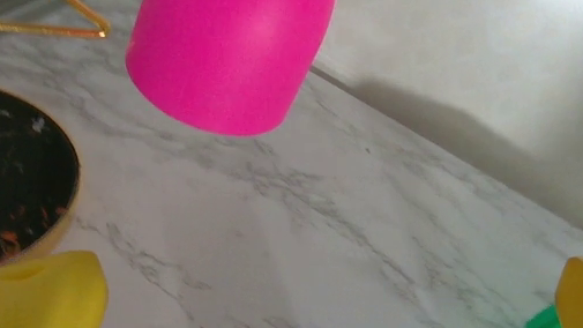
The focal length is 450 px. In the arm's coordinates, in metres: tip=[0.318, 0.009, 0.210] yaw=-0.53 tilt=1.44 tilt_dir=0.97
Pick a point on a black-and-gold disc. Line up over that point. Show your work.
Black-and-gold disc: at (5, 174)
Where the gripper would land: below the image
Gap right in the image: about -0.123 m
Gap up in the image: about 0.132 m
Image right, in the arm's axes = (cos(yaw), sin(yaw)) = (cos(-0.53), sin(-0.53)) = (0.863, -0.506)
Image up, in the arm's axes = (-sin(yaw), cos(yaw)) = (0.506, 0.863)
Move = gap right * image right + gap up * image up = -0.123 * (0.863, -0.506) + 0.132 * (0.506, 0.863) = (-0.039, 0.176) m
Target = tip + move = (0.318, 0.009) + (-0.039, 0.176) = (0.279, 0.185) m
Length of the move = sqrt((-0.039)^2 + 0.176^2) = 0.180 m
Lined up already (within 0.02 m)? 0.180 >= 0.02, so no
